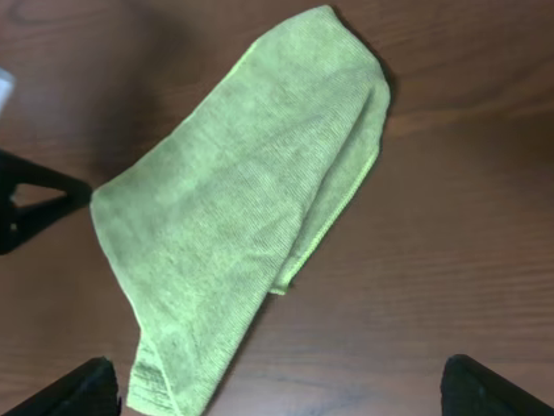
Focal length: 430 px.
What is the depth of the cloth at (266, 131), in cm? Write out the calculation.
Physical size ≈ 29.4 cm
Opposite edges: (136, 319), (341, 25)
Apparent size = √((341 - 136)² + (319 - 25)²) = 358 px
Distance from the camera = focal length × physical size / apparent size = 430 × 29.4 / 358 = 35.3 cm
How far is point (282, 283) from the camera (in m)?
0.324
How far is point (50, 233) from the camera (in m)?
0.420
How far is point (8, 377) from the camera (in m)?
0.407
